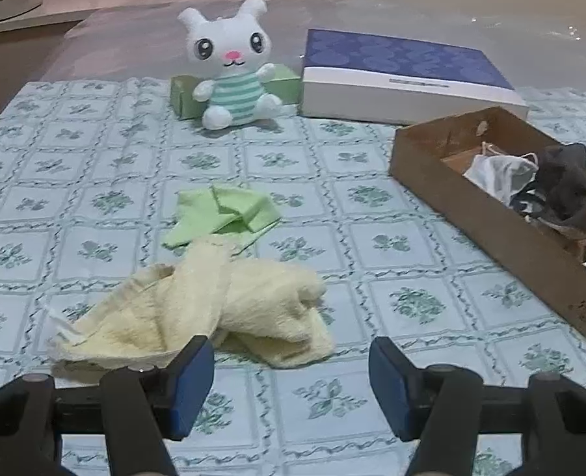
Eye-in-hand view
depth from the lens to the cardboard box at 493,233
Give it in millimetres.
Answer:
480
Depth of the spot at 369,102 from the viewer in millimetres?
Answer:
698
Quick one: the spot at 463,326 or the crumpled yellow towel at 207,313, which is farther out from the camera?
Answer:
spot at 463,326
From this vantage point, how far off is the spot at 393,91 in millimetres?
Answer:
683
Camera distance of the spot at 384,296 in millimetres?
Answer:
443
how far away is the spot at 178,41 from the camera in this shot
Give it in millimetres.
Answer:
967
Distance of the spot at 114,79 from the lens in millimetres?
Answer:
796
